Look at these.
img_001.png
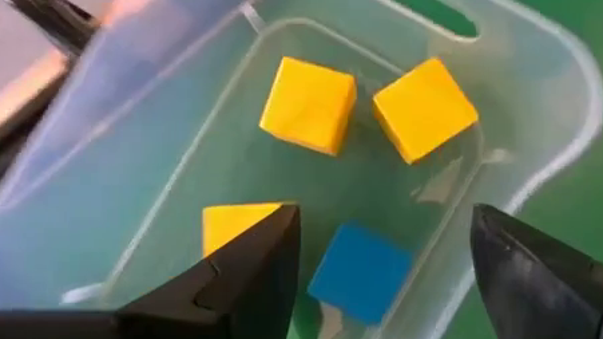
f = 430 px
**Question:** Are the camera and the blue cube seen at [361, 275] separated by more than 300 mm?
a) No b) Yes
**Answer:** a

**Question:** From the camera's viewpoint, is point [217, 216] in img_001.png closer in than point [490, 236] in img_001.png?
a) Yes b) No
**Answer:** b

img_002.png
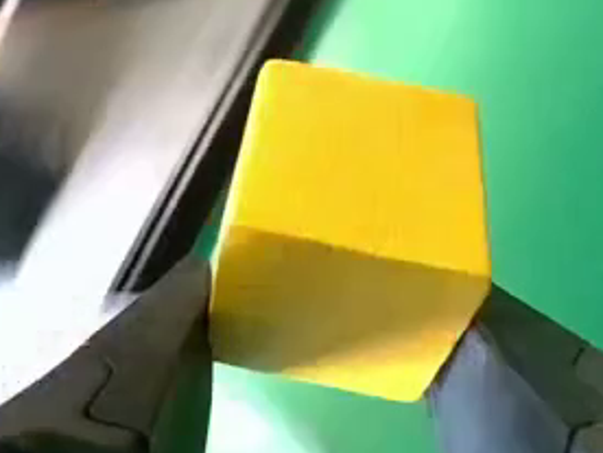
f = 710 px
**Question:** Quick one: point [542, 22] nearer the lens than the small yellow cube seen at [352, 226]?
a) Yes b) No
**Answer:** b

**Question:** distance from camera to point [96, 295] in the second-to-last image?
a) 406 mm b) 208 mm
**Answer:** b

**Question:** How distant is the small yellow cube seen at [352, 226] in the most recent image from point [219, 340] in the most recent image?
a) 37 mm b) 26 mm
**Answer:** b

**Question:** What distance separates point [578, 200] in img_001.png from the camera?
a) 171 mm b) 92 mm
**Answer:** a

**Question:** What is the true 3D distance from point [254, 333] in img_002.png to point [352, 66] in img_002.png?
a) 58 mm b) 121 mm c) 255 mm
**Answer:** c

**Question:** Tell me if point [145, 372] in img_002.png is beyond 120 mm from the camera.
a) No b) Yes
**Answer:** a

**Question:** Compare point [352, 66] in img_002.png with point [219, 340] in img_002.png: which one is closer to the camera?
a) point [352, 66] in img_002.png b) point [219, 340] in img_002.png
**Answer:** b

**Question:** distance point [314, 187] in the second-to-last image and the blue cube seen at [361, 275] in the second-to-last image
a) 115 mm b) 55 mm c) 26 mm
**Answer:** b

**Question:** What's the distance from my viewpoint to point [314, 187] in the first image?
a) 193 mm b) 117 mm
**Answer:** a

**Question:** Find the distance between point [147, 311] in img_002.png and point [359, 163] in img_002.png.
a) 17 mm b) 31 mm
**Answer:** b

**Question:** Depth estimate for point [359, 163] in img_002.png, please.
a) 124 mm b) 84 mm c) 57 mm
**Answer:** b

